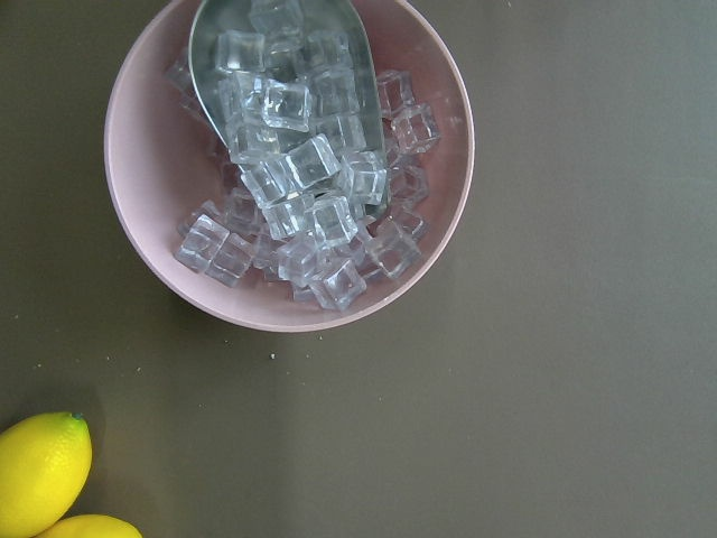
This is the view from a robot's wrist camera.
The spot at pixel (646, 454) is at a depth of 38.1 cm.
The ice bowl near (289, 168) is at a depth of 28.8 cm.
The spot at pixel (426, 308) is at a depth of 38.0 cm.
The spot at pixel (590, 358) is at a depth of 38.0 cm.
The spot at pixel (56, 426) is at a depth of 35.0 cm.
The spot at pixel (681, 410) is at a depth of 38.0 cm.
